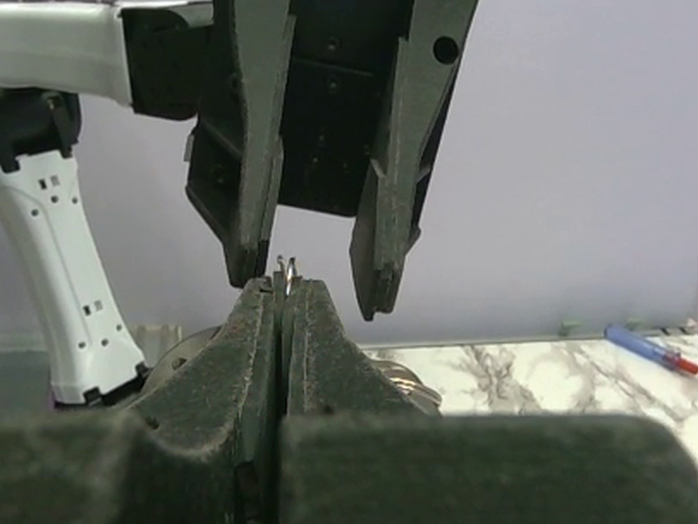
From where the camera is, is the surface at (693, 23) the more distant one compared to the surface at (494, 323)? True or false? False
From this vantage point, how far off is the surface at (55, 397), in centimeters? 53.1
At what distance from the camera does the surface at (645, 237) appear, in centimeters? 94.7
the surface at (164, 40) further from lens than the surface at (71, 255)
True or false? False
How far back from the lens is the surface at (193, 377), in centimeters? 9.0
Give me the direct distance from the surface at (71, 255) to the surface at (494, 323). I need it in centimeters. 61.9
